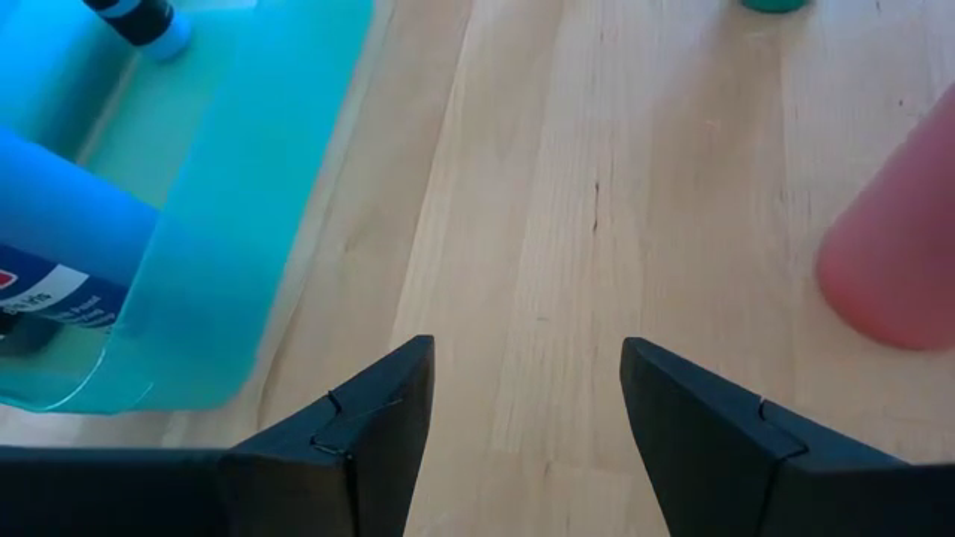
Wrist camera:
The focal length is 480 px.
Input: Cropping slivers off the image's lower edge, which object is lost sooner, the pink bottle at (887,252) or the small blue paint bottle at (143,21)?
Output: the pink bottle
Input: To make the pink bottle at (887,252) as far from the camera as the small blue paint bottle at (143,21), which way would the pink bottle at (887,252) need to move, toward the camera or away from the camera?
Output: away from the camera
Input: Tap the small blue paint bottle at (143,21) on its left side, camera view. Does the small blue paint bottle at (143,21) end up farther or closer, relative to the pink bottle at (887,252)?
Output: closer
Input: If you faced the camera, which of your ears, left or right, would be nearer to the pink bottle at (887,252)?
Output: left
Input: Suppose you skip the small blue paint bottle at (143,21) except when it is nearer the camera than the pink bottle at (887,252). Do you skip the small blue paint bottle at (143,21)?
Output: yes
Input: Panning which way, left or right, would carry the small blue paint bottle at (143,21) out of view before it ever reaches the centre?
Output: right
